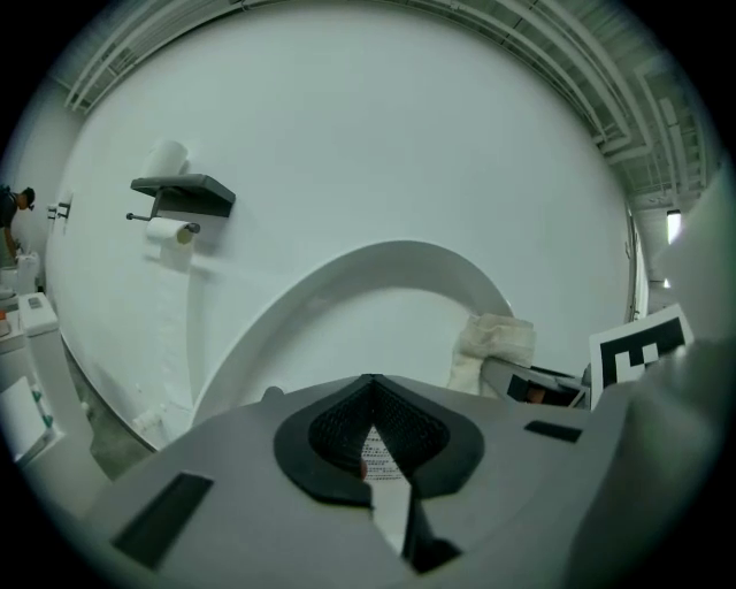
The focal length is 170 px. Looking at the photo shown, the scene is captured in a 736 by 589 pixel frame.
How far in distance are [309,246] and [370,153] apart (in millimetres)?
218

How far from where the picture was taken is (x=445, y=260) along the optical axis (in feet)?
0.547

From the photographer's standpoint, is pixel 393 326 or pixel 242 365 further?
pixel 393 326

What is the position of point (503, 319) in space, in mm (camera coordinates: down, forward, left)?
(29, 163, -148)

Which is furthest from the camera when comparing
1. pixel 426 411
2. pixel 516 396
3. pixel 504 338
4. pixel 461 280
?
pixel 461 280

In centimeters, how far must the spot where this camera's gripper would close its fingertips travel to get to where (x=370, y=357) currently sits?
6.0

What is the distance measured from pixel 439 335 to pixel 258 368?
0.192 meters

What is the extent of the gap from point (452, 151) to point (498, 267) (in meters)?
0.278

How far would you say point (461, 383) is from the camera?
6.90 inches

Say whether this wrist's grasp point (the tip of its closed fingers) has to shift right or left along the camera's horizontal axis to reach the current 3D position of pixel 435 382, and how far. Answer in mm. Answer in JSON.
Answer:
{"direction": "right", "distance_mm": 68}

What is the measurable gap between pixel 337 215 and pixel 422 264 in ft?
0.628

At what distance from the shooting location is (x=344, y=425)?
7.4 cm

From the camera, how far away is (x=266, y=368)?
5.59 inches

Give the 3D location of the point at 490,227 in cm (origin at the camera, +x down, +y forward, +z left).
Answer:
(-14.4, 31.9, -26.3)

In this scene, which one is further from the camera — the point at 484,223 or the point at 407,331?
the point at 484,223

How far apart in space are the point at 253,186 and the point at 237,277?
0.178 m

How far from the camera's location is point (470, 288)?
18.4 centimetres

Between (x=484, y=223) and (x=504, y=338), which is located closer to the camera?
(x=504, y=338)

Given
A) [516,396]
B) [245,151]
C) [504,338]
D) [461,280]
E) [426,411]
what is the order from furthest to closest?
[245,151] → [461,280] → [504,338] → [516,396] → [426,411]

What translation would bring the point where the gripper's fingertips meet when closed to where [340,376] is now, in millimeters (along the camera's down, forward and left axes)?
(29, 49, 36)

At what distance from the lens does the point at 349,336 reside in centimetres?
16.7

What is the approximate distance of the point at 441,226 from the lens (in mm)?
307

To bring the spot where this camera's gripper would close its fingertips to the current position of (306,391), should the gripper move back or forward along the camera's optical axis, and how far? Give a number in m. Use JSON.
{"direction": "back", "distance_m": 0.027}

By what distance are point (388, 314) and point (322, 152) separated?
1.075 ft

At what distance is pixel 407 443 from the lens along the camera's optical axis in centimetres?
7.0

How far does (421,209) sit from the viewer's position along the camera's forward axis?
0.989 feet

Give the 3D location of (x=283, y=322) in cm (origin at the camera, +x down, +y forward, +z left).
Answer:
(2.7, 14.8, 7.8)
